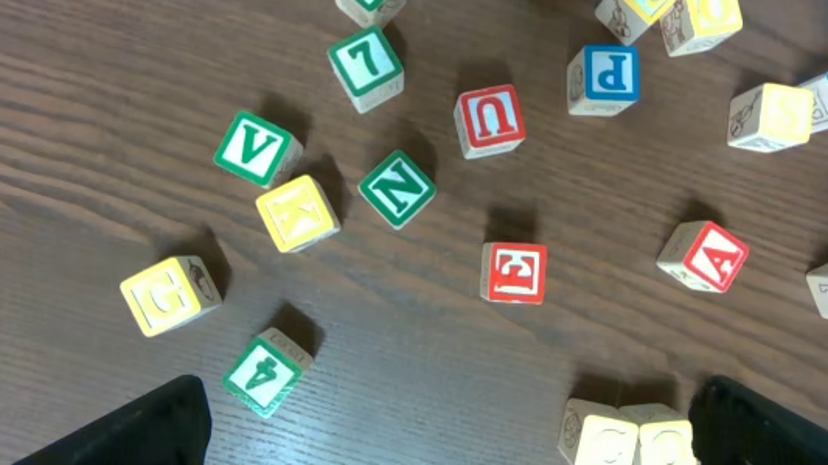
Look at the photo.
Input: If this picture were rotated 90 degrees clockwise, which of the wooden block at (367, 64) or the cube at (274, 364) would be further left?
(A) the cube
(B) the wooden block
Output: (A) the cube
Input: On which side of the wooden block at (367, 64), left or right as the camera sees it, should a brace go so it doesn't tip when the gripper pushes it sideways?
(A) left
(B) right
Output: (A) left
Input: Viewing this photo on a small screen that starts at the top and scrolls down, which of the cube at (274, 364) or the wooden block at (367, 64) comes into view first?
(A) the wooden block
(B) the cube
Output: (A) the wooden block
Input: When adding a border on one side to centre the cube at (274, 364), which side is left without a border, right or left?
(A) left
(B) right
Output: (B) right
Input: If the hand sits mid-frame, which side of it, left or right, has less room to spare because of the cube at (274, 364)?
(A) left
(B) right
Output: (A) left
